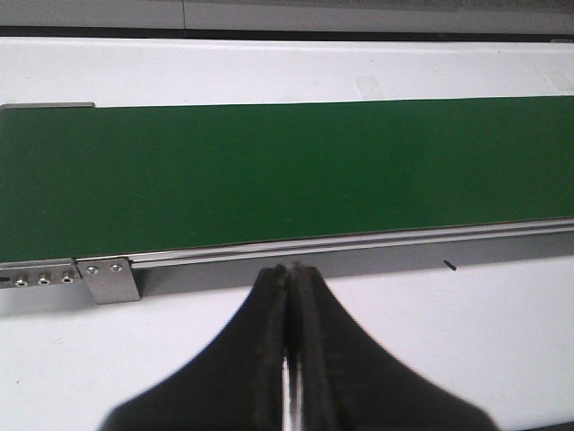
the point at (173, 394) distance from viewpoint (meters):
0.064
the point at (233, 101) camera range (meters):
0.515
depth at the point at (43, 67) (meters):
0.512
